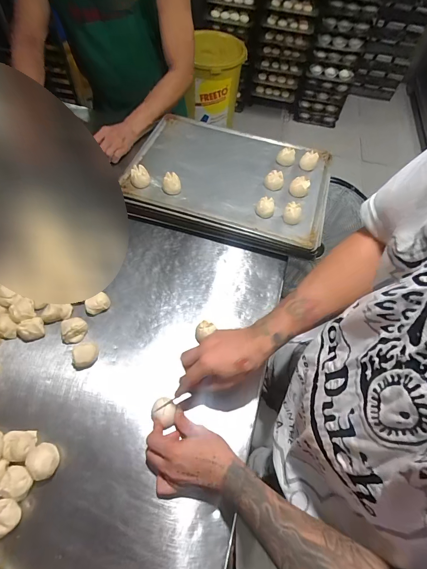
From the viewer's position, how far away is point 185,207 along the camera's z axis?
2.188 ft

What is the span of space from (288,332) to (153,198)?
0.426 metres

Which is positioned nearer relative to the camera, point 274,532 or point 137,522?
point 274,532

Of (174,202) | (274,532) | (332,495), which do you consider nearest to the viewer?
(274,532)

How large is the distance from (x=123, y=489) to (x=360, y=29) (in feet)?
7.988

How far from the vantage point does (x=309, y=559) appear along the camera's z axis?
0.301 metres

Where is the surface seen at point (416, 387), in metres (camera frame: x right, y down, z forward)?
(0.156, 0.079, 0.234)

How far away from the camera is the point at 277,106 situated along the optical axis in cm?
224.0

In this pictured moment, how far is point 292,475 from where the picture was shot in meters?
0.445

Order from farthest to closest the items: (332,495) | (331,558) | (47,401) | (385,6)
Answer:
(385,6)
(47,401)
(332,495)
(331,558)

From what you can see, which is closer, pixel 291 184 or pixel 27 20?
pixel 291 184

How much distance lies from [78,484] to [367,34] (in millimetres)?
2547

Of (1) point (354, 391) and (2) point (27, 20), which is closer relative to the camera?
(1) point (354, 391)

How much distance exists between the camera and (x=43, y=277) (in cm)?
68.5

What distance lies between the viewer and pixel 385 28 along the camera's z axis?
1.949 meters

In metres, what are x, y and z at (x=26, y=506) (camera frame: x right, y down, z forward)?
(-0.269, 0.318, 0.437)

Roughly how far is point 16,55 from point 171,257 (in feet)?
3.122

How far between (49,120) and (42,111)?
0.107 feet

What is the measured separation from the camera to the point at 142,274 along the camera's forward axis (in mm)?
652

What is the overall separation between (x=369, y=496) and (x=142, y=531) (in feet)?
1.043

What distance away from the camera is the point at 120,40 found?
2.774 ft

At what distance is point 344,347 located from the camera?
353 millimetres

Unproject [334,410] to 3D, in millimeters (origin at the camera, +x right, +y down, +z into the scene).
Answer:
(132, 137, 331)
